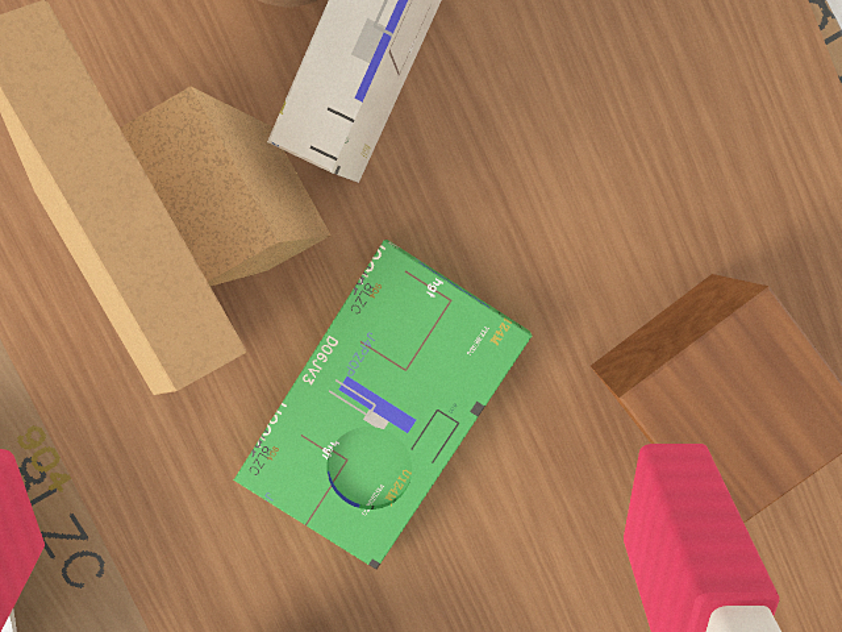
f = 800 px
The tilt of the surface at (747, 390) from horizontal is 0°.
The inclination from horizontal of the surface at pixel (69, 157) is 26°.
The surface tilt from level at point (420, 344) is 0°.
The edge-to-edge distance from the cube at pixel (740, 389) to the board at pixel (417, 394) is 3.0 centimeters.
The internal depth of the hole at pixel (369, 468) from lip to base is 0.5 centimeters.
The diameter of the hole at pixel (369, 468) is 3.5 centimeters.
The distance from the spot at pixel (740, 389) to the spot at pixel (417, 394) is 12.2 centimeters.
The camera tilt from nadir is 7°.
